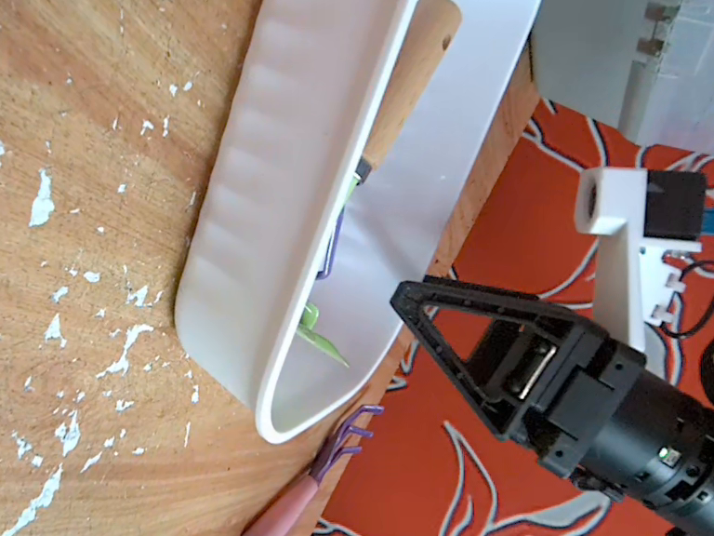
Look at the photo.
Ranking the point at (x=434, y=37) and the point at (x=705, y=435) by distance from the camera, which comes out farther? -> The point at (x=705, y=435)
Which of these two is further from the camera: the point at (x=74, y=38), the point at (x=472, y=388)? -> The point at (x=472, y=388)
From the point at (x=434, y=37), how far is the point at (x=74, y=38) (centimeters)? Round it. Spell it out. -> Eighteen centimetres
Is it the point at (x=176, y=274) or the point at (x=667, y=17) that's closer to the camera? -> The point at (x=176, y=274)
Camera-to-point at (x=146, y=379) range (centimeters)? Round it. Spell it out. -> Twenty-nine centimetres
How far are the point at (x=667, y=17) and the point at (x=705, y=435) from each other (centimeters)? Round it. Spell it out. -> Twenty-six centimetres
